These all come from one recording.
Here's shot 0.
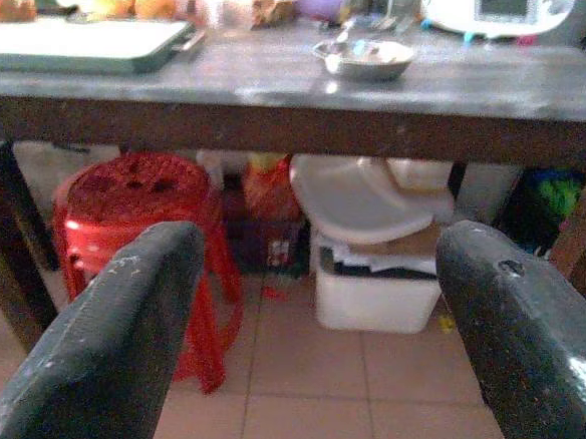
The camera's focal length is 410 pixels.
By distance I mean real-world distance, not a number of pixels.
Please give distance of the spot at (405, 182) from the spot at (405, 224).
16.0 centimetres.
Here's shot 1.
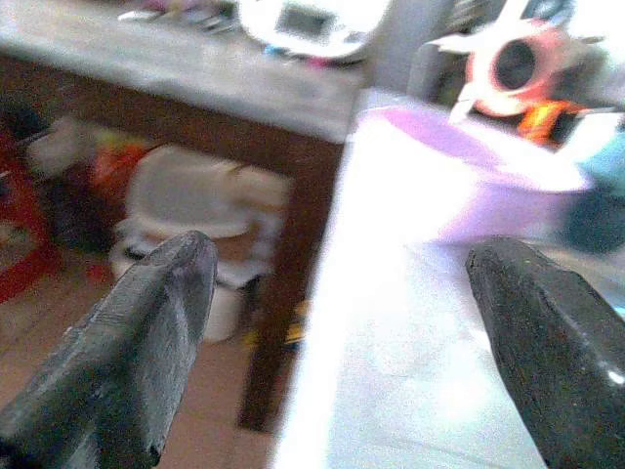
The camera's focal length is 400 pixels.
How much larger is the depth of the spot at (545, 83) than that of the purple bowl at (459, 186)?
46.5 centimetres.
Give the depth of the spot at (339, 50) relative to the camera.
78.8 centimetres.
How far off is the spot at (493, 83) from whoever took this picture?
70.8 centimetres.
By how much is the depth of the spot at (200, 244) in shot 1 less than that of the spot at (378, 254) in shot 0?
83.9 centimetres.
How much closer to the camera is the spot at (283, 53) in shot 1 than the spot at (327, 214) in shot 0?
18.5 centimetres.
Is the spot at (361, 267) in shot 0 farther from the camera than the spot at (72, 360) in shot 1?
Yep.
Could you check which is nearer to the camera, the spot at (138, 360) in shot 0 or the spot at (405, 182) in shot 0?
The spot at (138, 360) in shot 0.
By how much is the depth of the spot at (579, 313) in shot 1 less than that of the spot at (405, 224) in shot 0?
91.5 centimetres.
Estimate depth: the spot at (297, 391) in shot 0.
92.6 centimetres.
